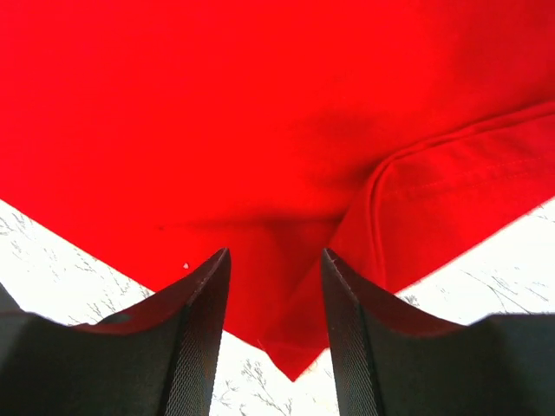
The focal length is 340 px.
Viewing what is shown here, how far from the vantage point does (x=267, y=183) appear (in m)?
0.175

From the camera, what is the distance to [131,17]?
6.91 inches

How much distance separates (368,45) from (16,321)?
156 millimetres

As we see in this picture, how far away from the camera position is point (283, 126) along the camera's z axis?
0.540ft

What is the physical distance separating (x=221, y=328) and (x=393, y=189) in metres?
0.098

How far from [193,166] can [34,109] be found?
11.3cm

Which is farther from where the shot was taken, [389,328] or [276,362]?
[276,362]

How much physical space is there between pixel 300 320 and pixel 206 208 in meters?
0.081

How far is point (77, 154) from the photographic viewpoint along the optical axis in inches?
8.18

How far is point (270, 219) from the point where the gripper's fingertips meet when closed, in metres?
0.036

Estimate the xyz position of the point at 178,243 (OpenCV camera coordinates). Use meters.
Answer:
(-0.059, 0.019, 0.203)

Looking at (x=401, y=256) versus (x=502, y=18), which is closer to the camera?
(x=502, y=18)

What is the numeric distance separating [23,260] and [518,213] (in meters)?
0.306

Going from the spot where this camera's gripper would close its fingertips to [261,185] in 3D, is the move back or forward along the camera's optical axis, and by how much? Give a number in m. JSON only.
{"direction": "forward", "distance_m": 0.027}

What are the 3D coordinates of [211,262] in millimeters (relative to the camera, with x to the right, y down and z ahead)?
(-25, 19, 126)

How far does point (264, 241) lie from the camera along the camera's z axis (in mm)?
187

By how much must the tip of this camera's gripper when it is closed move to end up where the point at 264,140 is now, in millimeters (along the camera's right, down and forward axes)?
(-5, -54, 20)

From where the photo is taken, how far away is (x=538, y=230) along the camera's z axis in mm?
153

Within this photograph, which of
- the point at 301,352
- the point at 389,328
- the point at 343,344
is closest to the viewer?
the point at 389,328

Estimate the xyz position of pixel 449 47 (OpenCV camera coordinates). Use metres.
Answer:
(0.071, -0.068, 0.139)

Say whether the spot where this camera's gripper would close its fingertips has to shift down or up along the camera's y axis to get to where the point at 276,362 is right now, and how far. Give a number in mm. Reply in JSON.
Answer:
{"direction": "down", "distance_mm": 68}

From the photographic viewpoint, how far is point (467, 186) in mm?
151

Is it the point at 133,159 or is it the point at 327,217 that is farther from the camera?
the point at 133,159

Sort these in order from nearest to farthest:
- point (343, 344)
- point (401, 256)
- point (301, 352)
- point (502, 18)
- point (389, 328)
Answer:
point (389, 328) < point (343, 344) < point (502, 18) < point (401, 256) < point (301, 352)

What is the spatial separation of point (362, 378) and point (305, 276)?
11.0 cm

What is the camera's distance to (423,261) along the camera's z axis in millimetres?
165

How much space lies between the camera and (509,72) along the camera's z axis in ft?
0.445
